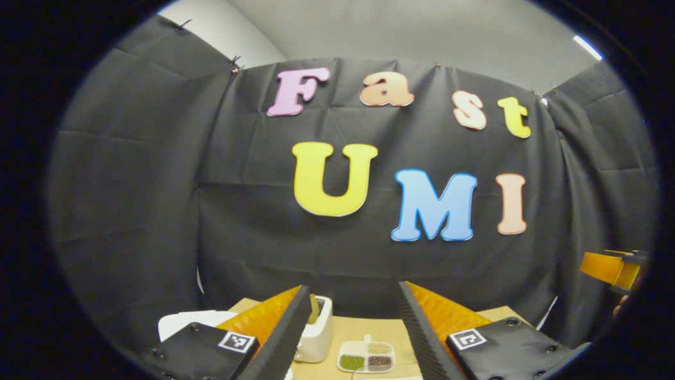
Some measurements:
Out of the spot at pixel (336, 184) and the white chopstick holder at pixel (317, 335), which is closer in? white chopstick holder at pixel (317, 335)
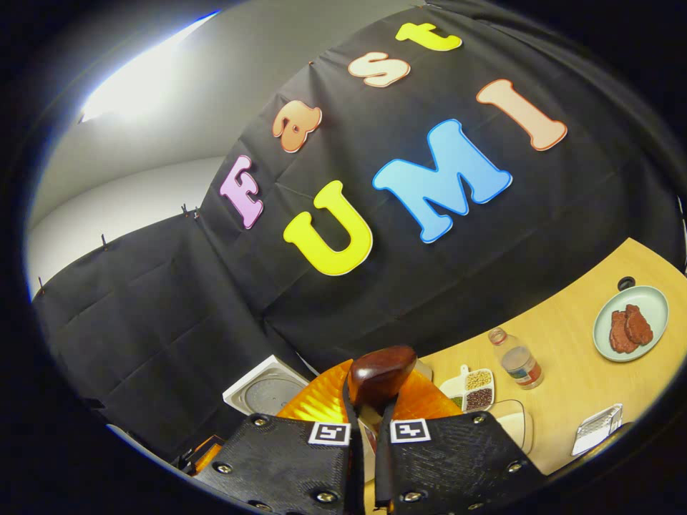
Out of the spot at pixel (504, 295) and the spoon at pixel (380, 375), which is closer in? spoon at pixel (380, 375)
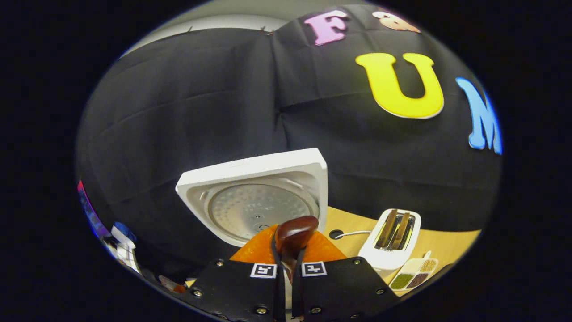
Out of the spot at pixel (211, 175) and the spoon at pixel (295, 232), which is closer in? spoon at pixel (295, 232)
